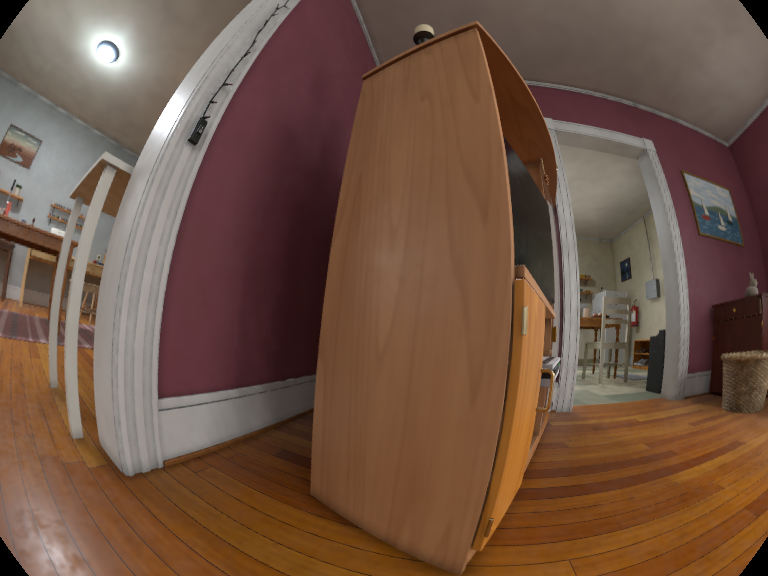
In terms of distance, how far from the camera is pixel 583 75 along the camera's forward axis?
4.908ft

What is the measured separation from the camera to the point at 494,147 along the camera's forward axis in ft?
1.347

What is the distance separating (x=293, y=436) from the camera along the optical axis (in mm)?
897

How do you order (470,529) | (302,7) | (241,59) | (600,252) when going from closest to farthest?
1. (470,529)
2. (241,59)
3. (302,7)
4. (600,252)

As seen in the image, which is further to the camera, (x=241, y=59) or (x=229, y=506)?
(x=241, y=59)

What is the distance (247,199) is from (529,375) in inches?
36.26

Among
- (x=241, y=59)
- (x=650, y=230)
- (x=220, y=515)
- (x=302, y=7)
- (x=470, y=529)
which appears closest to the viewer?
(x=470, y=529)

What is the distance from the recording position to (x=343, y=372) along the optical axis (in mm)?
537

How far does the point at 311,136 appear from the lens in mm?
1141

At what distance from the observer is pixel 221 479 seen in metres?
0.495

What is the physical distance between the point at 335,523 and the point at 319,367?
14.34 inches

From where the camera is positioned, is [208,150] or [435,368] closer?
[435,368]

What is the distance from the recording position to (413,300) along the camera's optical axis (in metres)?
0.464

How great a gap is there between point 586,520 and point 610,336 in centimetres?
518.5

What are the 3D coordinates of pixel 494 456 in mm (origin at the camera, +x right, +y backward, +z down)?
(158, -322, 241)

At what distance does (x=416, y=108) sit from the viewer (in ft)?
1.806

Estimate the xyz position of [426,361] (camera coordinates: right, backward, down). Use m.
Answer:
(0.068, -0.426, 0.117)

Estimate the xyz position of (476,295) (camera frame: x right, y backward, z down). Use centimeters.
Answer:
(13.7, -39.4, 1.1)

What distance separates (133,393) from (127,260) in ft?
0.979

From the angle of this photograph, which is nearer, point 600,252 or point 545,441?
point 545,441

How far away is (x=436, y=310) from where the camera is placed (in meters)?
0.432

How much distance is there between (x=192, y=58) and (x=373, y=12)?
1.835 m

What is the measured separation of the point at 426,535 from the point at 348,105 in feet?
6.537
